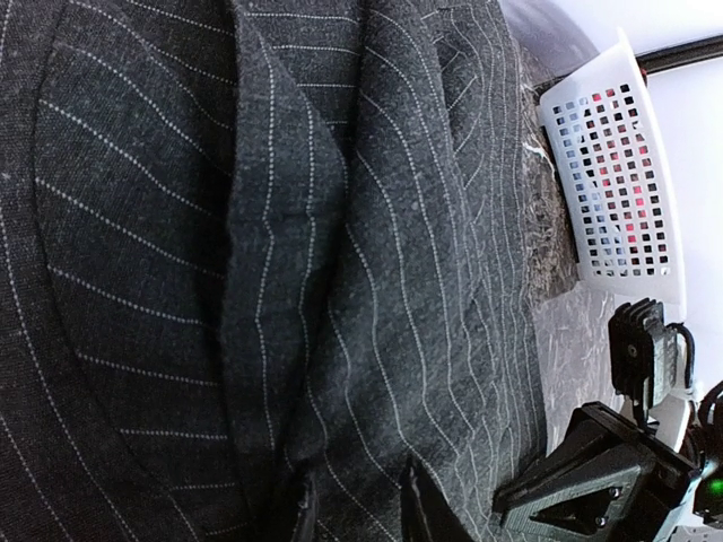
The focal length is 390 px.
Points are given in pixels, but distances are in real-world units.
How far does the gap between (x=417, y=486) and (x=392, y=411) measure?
0.090ft

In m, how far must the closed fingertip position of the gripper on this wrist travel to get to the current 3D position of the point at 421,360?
0.038

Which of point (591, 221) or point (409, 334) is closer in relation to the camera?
point (409, 334)

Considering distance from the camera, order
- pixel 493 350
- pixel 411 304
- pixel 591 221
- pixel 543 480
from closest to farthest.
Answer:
pixel 411 304 < pixel 493 350 < pixel 543 480 < pixel 591 221

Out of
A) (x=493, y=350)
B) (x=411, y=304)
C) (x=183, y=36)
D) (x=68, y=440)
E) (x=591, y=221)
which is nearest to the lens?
(x=68, y=440)

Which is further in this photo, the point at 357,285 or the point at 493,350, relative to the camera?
the point at 493,350

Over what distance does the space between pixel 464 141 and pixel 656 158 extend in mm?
218

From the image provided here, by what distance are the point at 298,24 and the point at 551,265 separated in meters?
0.256

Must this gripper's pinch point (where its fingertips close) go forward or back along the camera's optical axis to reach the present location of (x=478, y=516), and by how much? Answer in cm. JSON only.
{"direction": "forward", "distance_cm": 5.1}

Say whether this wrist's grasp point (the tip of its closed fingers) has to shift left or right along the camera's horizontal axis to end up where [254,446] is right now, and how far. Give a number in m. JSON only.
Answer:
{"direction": "left", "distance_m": 0.024}

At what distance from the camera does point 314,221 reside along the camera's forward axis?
0.093m

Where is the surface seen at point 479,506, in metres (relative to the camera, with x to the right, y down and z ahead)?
(0.056, 0.103, 0.143)

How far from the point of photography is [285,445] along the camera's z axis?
84 millimetres

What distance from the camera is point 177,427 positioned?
6.7 cm

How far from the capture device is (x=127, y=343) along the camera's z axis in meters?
0.063

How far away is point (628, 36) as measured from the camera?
14.99 inches

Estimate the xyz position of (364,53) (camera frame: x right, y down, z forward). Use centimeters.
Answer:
(0.4, -6.8, 10.8)

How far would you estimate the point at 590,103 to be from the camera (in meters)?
0.264

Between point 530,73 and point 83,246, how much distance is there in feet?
1.346

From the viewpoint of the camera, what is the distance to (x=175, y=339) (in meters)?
0.071

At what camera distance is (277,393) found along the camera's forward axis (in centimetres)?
8.6

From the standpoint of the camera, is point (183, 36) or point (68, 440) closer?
point (68, 440)

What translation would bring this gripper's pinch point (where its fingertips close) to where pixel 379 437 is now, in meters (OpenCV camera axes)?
(0.005, -0.010, 0.006)

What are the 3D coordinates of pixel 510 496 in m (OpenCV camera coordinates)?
(0.080, 0.112, 0.161)

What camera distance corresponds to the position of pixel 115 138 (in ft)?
0.204

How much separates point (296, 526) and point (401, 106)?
104 millimetres

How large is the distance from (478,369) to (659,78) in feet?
2.232
